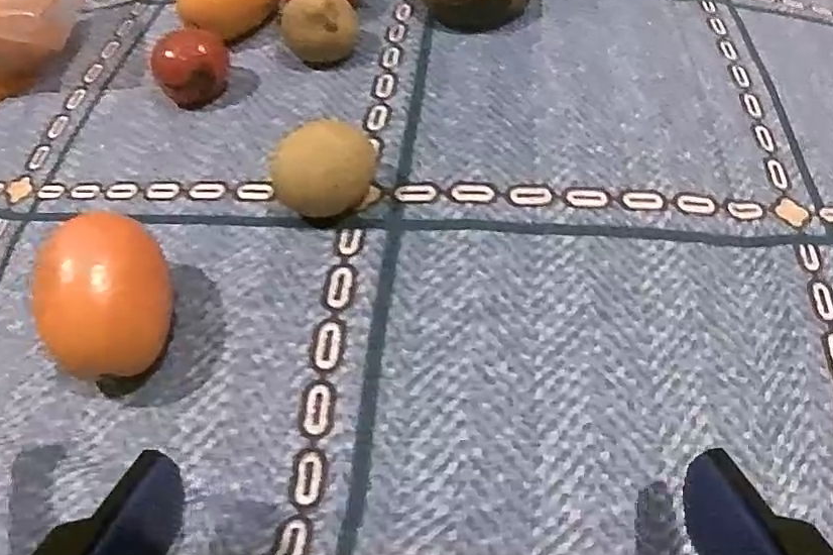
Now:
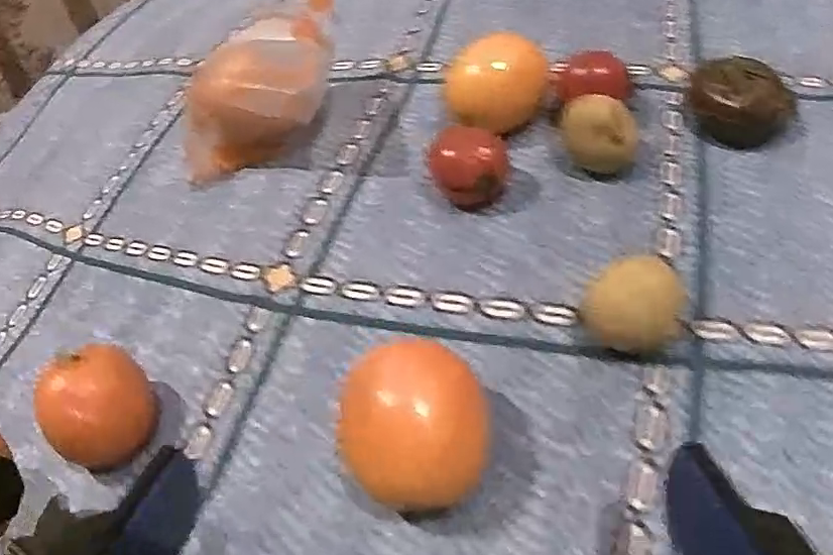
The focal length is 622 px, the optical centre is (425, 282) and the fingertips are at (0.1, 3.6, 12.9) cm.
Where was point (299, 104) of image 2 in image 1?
[47, 29]
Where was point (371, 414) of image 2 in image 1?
[55, 291]
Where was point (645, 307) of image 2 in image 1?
[325, 168]
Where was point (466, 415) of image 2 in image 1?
[141, 284]
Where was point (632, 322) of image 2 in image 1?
[312, 184]
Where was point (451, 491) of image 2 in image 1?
[130, 359]
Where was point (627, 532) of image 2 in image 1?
[313, 393]
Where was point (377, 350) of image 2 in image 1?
[63, 224]
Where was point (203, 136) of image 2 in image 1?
out of view
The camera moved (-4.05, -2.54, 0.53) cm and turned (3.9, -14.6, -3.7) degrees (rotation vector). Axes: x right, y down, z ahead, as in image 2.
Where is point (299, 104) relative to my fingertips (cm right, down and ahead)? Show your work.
Match in image 1: (47, 29)
Lens distortion: too large to triangulate
Depth by eye ≈ 23.9 cm
Right of the camera ≈ -5.1 cm
Down from the camera ≈ -7.2 cm
Offset = (right, down, depth) - fingertips = (-5.1, -7.2, 23.9) - (0.1, 3.6, 12.9) = (-5.2, -10.8, 11.0) cm
Is that point where the fingertips would close? no
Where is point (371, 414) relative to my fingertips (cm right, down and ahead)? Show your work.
Match in image 1: (55, 291)
Lens distortion: too large to triangulate
Depth by eye ≈ 13.8 cm
Right of the camera = (x - centre x) * depth / focal length = (371 - 425) * 13.8 / 622 = -1.2 cm
Down from the camera = (y - centre y) * depth / focal length = (414 - 282) * 13.8 / 622 = 2.9 cm
Offset = (right, down, depth) - fingertips = (-1.2, 2.9, 13.8) - (0.1, 3.6, 12.9) = (-1.3, -0.7, 0.9) cm
Is that point where the fingertips would close? maybe
